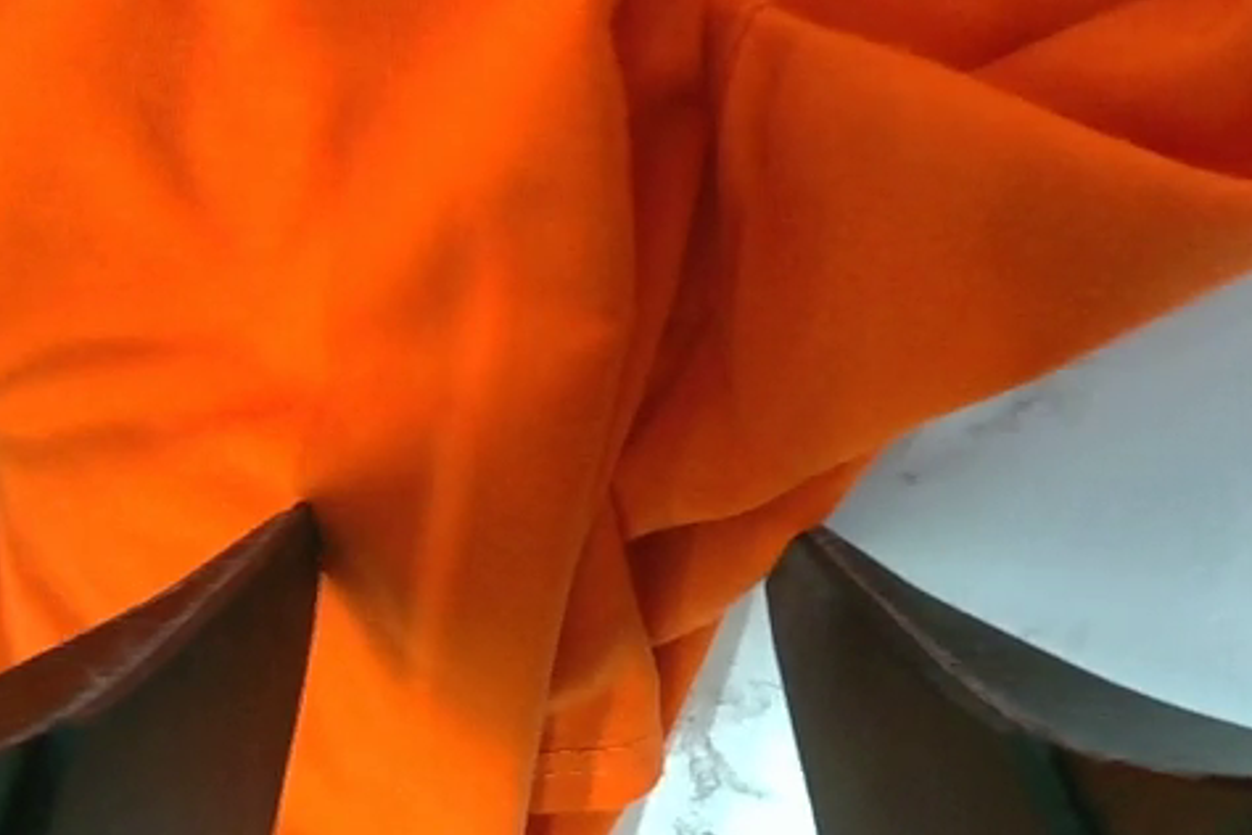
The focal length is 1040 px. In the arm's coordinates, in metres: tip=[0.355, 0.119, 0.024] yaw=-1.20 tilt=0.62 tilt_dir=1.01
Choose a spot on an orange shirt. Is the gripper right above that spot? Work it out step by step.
Orange shirt: pixel (244, 154)
Going straight down, the gripper lands at: (541, 537)
Gap right in the picture ≈ -0.035 m
Gap up in the picture ≈ 0.054 m
Picture right, in the arm's axes = (cos(yaw), sin(yaw)) = (cos(-1.20), sin(-1.20)) = (0.362, -0.932)
Picture up, in the arm's axes = (-sin(yaw), cos(yaw)) = (0.932, 0.362)
Move = gap right × picture right + gap up × picture up = -0.035 × (0.362, -0.932) + 0.054 × (0.932, 0.362) = (0.038, 0.052) m
New position = tip + move = (0.355, 0.119) + (0.038, 0.052) = (0.393, 0.171) m
Length of the move = √(0.038² + 0.052²) = 0.064 m
Lined up (within 0.02 m)? 0.064 ≥ 0.02, so no
